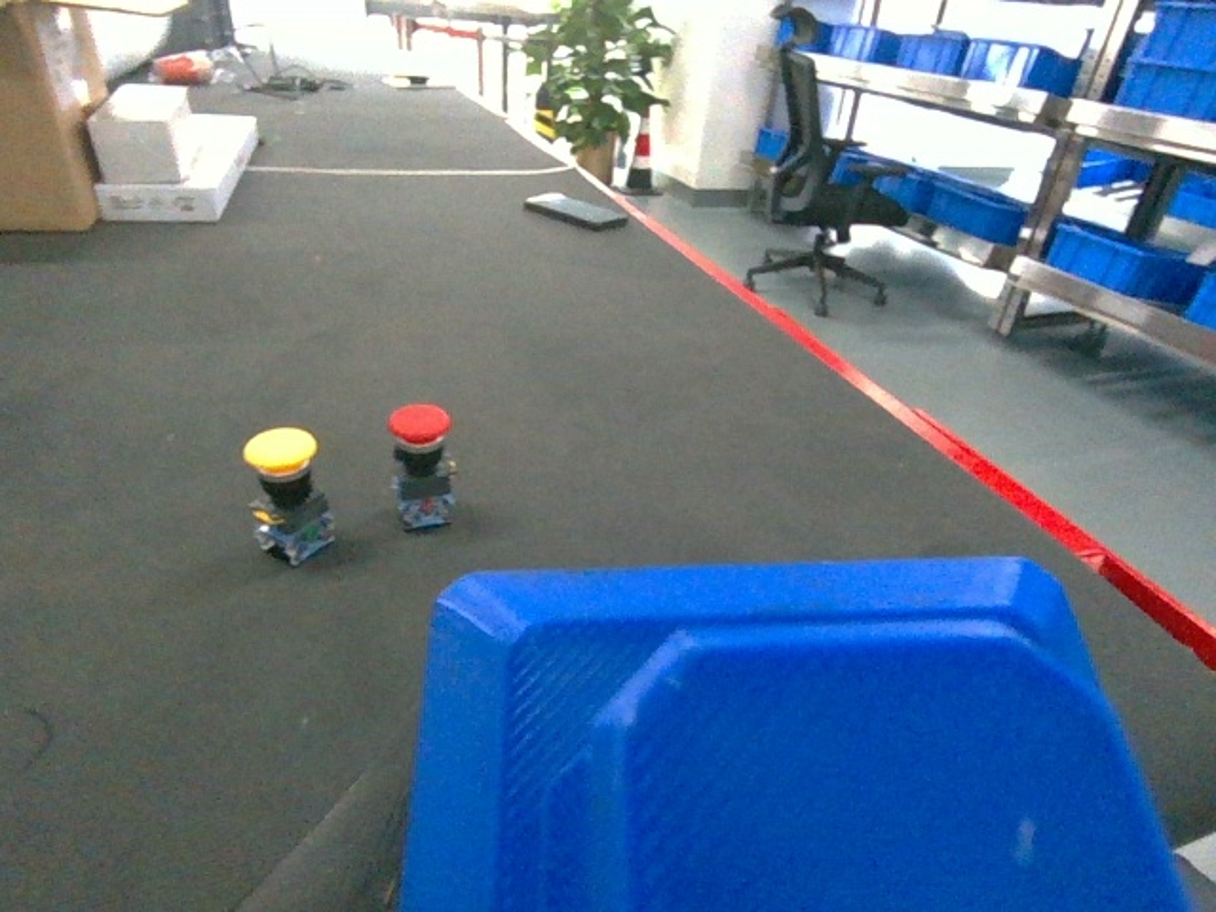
the yellow push-button at pixel (285, 493) depth value: 45.3 centimeters.
the red push-button at pixel (418, 462) real width: 3.7 centimeters.
the red push-button at pixel (418, 462) longest visible dimension: 8.6 centimeters.
